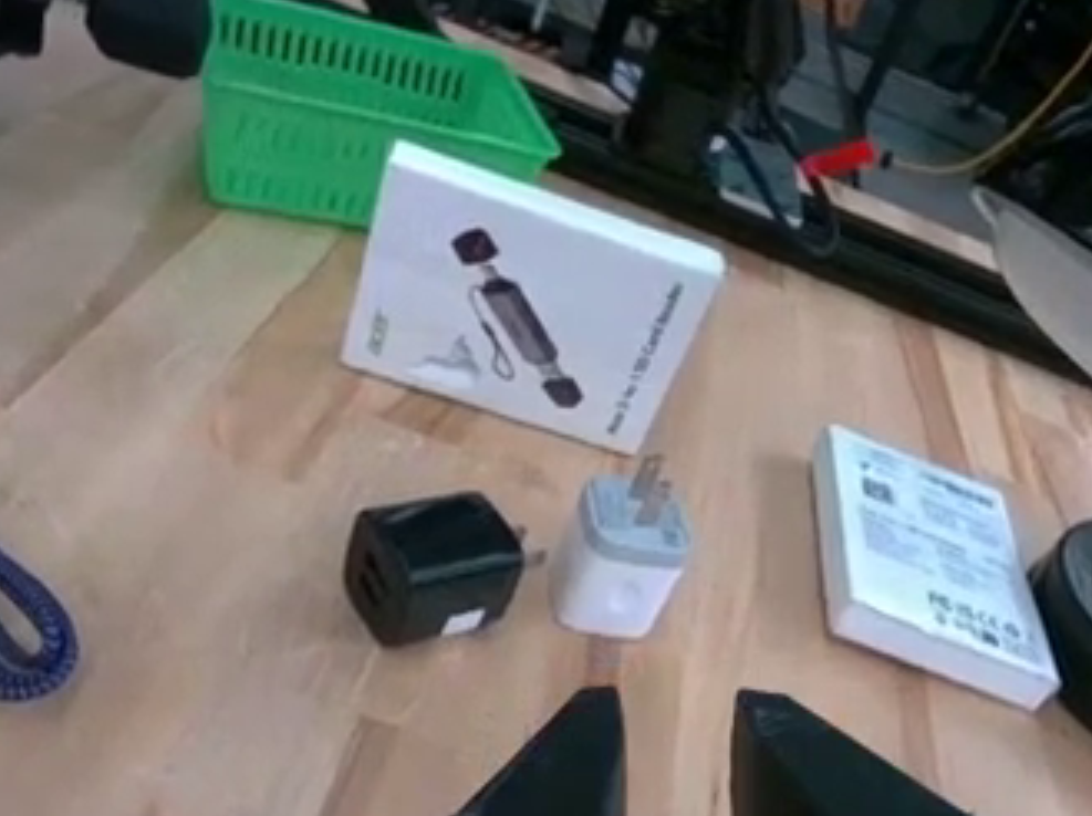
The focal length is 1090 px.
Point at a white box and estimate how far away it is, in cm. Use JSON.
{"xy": [529, 306], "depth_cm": 37.5}
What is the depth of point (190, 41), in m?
0.37
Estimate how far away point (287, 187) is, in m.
0.45
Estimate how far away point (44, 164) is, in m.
0.43
